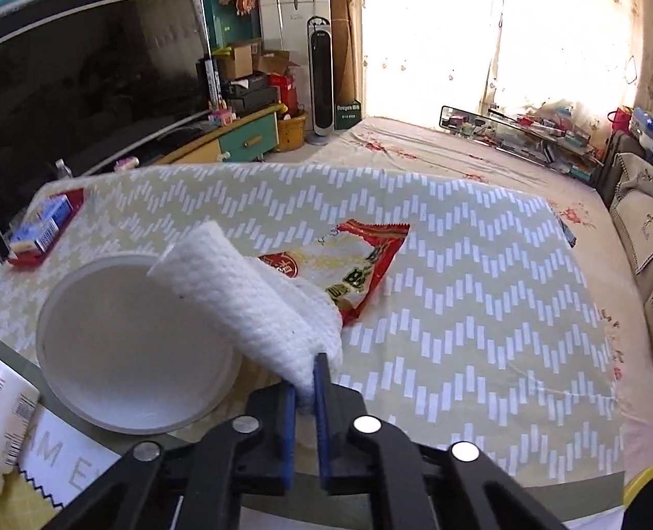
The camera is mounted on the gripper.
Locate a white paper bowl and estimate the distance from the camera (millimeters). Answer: x=126, y=355, 120mm
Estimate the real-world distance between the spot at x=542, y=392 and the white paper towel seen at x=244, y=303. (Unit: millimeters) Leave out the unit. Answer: 175
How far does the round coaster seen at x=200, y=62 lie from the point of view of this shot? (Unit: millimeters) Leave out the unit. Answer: not in view
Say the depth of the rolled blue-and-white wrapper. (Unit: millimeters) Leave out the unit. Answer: not in frame
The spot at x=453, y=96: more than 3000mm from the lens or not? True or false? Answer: false
